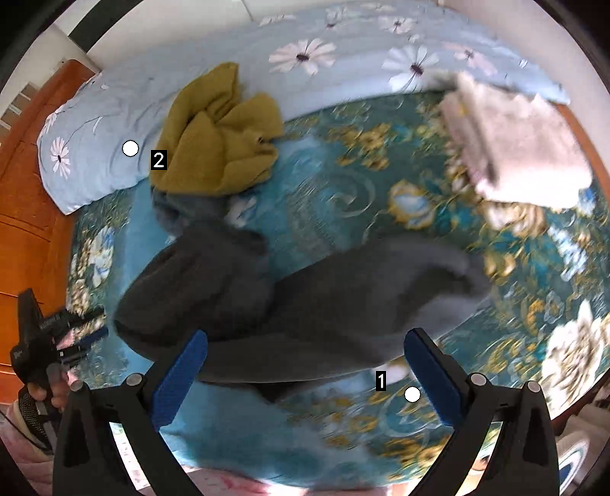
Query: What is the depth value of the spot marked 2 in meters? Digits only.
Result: 0.48
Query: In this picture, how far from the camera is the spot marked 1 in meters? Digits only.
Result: 0.28
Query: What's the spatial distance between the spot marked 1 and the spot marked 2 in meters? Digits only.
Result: 0.87
